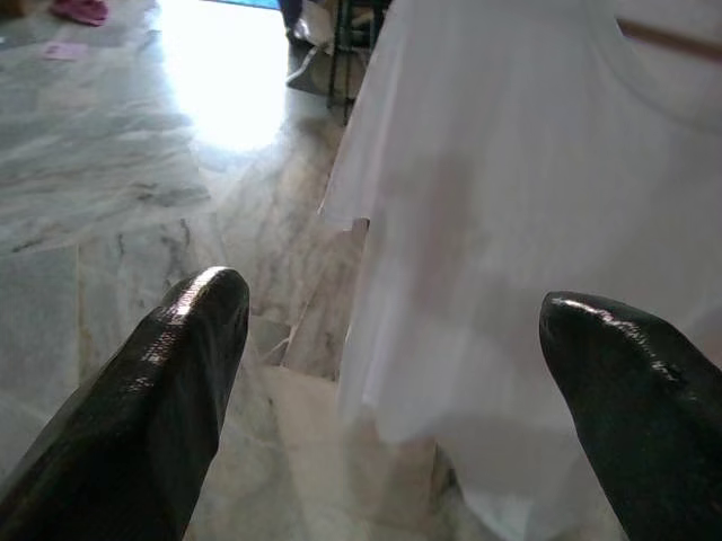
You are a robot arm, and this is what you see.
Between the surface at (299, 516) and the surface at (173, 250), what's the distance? ~25.0 inches
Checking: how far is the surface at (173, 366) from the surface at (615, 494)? ~2.9 inches
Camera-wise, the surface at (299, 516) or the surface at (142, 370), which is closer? The surface at (142, 370)
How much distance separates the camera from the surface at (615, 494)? ~3.0 inches
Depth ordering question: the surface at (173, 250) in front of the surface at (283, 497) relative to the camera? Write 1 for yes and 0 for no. 0
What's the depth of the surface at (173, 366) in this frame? ~2.6 inches
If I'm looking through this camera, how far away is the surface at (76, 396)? ~2.4 inches
